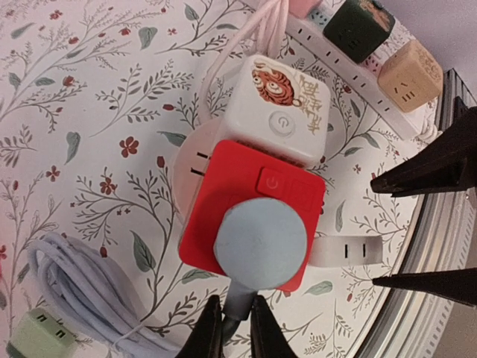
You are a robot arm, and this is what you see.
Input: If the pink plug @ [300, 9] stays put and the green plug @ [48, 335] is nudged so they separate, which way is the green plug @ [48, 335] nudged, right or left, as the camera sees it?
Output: left
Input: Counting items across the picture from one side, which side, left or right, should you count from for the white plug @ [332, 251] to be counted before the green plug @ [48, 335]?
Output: right
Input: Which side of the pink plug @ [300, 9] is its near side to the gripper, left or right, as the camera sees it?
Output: left
